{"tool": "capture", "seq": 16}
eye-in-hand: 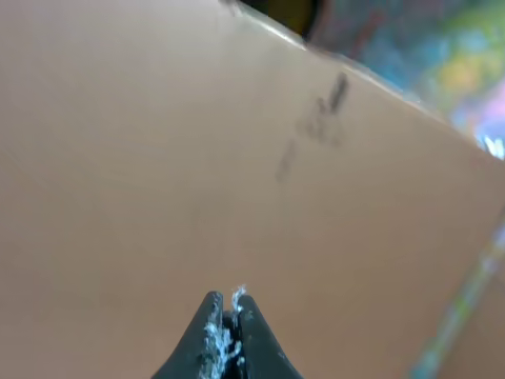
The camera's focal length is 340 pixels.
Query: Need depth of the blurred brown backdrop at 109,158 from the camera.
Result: 0.548 meters
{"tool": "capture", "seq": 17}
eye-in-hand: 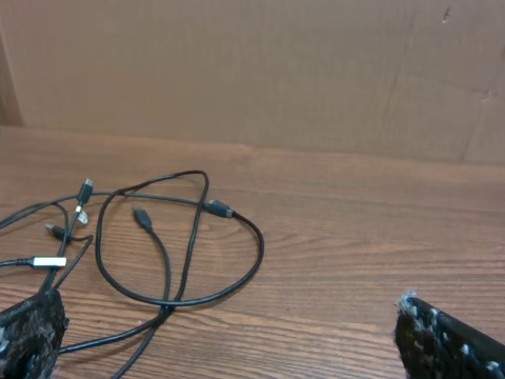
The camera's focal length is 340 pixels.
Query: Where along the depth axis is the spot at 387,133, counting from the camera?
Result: 0.595 meters
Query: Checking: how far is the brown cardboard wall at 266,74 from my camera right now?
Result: 0.561 meters
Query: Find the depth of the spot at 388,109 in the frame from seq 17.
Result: 0.575 meters
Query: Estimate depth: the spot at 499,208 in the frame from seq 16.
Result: 0.912 meters
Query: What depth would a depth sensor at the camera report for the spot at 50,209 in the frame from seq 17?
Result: 0.409 meters
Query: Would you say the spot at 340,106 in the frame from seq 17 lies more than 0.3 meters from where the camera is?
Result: Yes
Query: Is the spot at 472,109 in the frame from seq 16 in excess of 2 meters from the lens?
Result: No
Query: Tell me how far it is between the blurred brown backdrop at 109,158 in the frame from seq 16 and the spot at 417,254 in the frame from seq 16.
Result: 0.744 meters
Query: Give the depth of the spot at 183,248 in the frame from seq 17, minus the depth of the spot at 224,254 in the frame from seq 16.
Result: -0.307 meters
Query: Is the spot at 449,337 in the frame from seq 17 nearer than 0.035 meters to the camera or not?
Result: No
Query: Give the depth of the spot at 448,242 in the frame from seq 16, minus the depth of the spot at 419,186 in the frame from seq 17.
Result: 0.360 meters
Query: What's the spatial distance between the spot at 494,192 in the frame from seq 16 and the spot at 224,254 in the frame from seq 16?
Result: 0.713 meters
